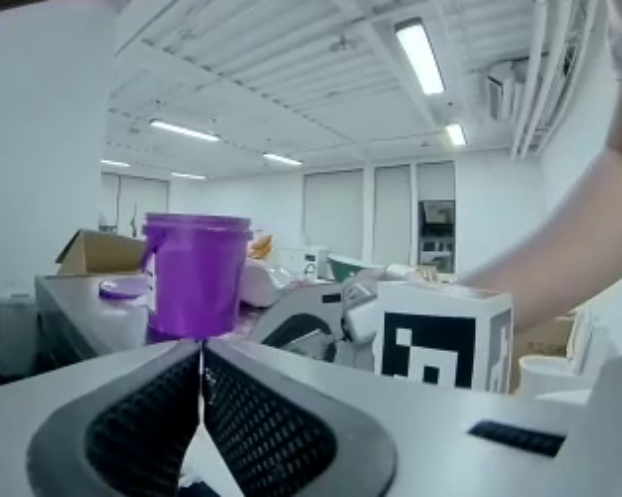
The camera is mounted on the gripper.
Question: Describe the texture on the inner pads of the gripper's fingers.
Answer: The pads are dark with a grid-like, bumpy texture.

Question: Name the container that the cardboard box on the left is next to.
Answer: The purple bucket

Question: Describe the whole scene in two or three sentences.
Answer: A gripper with dark textured pads points into a bright white room with long ceiling lights. A purple bucket stands on a table ahead, with a cardboard box and other items around it. On the right, a person's bare arm reaches in behind a white cube with a black-and-white marker.

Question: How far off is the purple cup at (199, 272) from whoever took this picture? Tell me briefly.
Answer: Looks like 0.377 m.

